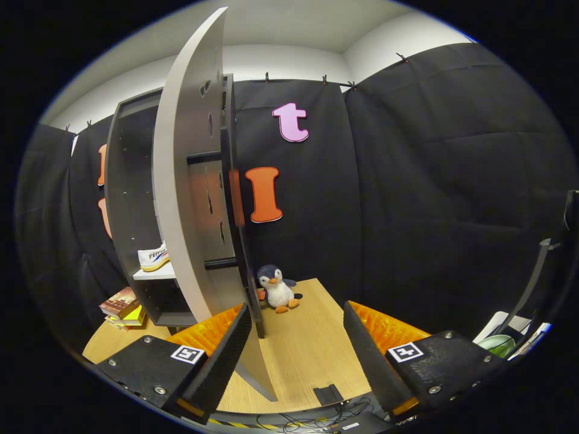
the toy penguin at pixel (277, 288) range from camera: 68.6 cm
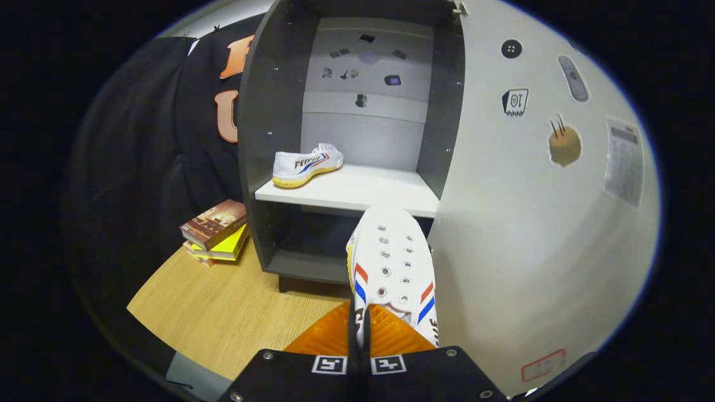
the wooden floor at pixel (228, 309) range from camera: 36.0 cm
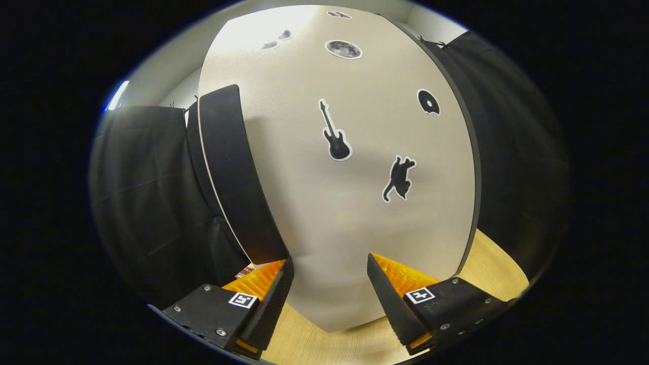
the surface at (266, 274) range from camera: 10.9 cm
